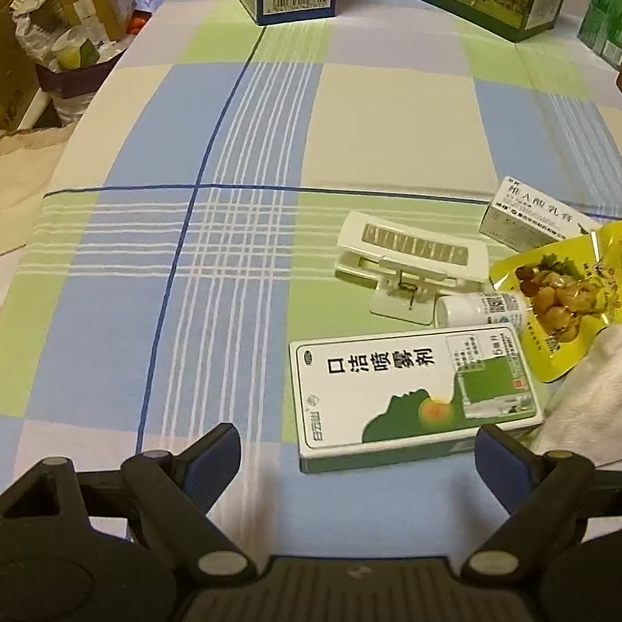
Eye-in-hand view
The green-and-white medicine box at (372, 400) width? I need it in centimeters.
6 cm.
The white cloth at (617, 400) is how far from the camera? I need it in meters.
0.18 m.
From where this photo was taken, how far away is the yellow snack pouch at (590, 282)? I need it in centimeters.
26 cm.
